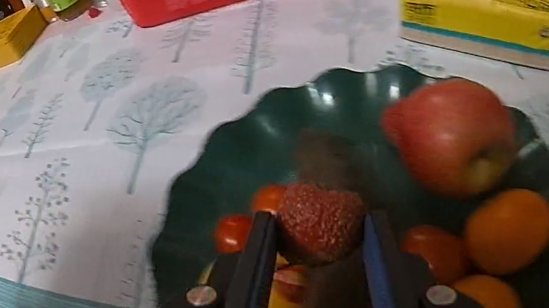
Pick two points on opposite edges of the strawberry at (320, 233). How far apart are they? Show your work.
Real span ≈ 2.5 cm
Endpoints: (319, 185), (321, 264)
Span in pixels = √((321 − 319)² + (264 − 185)²) = 79 px
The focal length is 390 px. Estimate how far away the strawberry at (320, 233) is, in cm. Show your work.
Depth = focal length × real span / span in pixels = 390 × 2.5 / 79 = 12.3 cm
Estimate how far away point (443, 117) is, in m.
0.187
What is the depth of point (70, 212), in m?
0.262
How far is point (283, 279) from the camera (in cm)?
16.0
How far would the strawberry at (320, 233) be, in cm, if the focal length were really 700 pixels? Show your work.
Depth = focal length × real span / span in pixels = 700 × 2.5 / 79 = 22.2 cm
